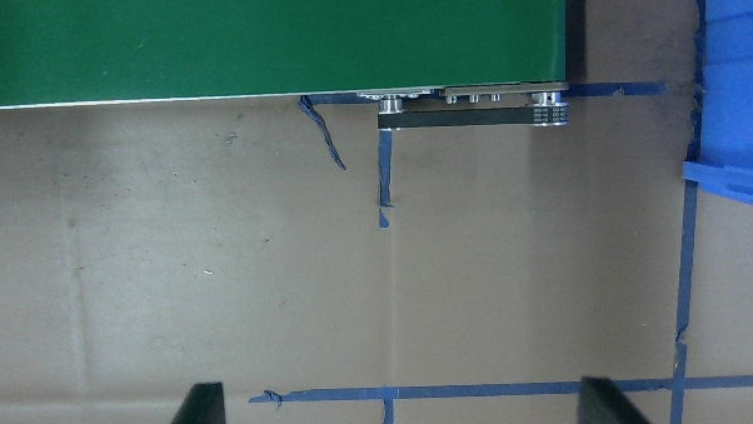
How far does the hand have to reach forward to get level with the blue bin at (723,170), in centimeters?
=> Around 23.5 cm
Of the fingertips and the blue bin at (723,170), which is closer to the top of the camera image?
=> The blue bin at (723,170)
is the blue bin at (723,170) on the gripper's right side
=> Yes
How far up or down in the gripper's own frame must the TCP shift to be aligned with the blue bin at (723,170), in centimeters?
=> Up: 4.6 cm
